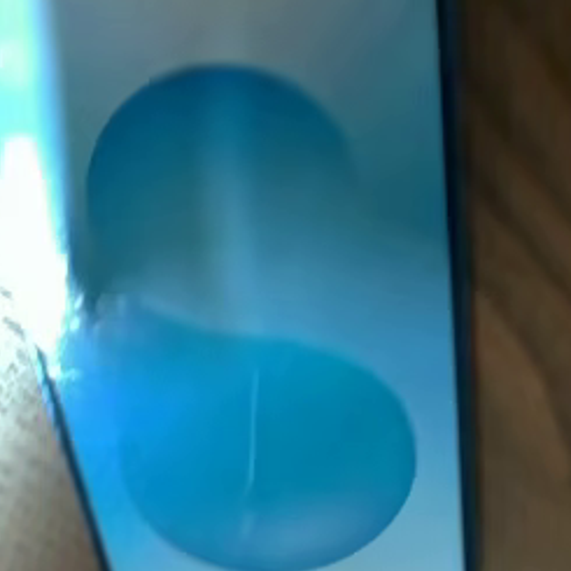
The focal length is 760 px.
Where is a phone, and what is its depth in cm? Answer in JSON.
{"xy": [192, 15], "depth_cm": 11.4}
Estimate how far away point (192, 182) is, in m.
0.122
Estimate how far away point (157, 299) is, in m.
0.130
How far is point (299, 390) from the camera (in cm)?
13.9
